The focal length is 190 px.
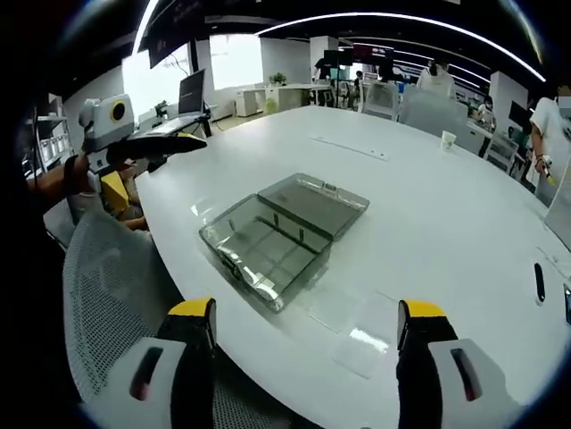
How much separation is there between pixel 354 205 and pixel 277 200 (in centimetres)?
13.7

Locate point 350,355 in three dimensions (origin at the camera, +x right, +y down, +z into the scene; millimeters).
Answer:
(55, 154, 166)

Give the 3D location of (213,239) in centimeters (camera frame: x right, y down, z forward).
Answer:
(-13.9, 3.5, 27.7)

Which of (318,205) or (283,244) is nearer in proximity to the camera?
(283,244)

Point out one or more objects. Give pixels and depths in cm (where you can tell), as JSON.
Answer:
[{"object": "grey mesh chair", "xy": [111, 295]}, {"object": "white tabletop", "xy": [428, 206], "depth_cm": 34.8}, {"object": "smoky clear fixture box", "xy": [281, 235]}]

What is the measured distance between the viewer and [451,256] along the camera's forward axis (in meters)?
0.249

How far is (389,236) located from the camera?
0.963 ft

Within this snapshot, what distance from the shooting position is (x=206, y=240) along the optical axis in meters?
0.239

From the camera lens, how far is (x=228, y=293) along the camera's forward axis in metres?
0.229

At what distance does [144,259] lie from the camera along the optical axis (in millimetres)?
246

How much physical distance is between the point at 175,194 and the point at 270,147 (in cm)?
33.7

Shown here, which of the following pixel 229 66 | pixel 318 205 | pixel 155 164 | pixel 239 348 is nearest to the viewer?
pixel 239 348

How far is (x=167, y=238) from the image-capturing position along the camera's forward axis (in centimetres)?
30.5

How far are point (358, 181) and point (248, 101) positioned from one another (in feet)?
15.452

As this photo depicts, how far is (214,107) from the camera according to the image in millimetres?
1943

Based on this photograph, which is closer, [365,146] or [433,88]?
[365,146]

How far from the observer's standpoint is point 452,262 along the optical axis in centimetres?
23.9

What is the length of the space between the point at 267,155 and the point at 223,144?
25.5cm
